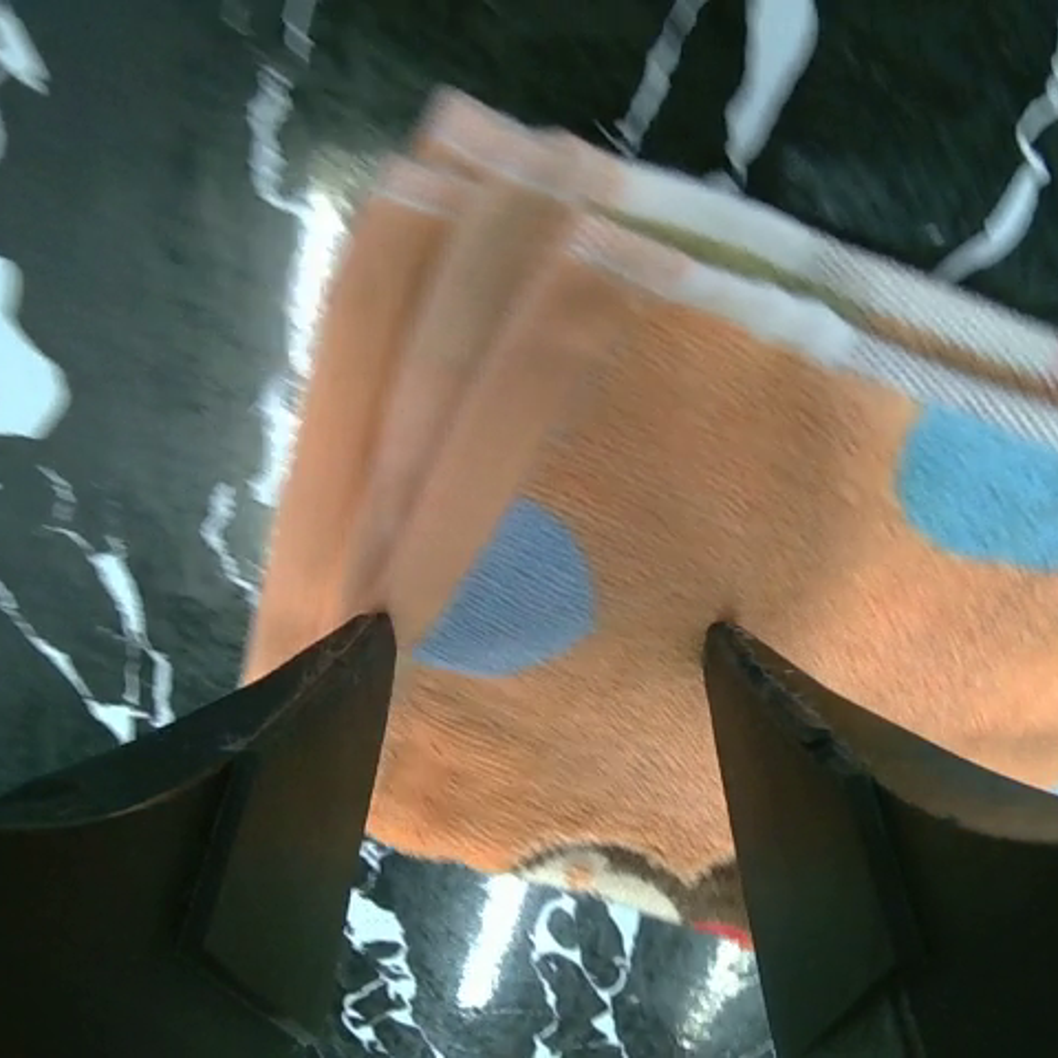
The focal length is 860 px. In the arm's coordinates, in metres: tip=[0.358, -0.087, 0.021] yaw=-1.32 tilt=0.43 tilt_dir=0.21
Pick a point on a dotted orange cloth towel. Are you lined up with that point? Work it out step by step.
Dotted orange cloth towel: pixel (730, 508)
Going straight down, the gripper lands at: (545, 643)
Error right in the image ≈ 0.030 m
Error up in the image ≈ 0.027 m
Image right, in the arm's axes = (cos(yaw), sin(yaw)) = (cos(-1.32), sin(-1.32)) = (0.248, -0.969)
Image up, in the arm's axes = (-sin(yaw), cos(yaw)) = (0.969, 0.248)
Move = error right × image right + error up × image up = 0.030 × (0.248, -0.969) + 0.027 × (0.969, 0.248) = (0.034, -0.022) m
New position = tip + move = (0.358, -0.087) + (0.034, -0.022) = (0.392, -0.109) m
Distance to move = √(0.034² + (-0.022)²) = 0.040 m
Lined up (within 0.02 m)? 0.040 ≥ 0.02, so no
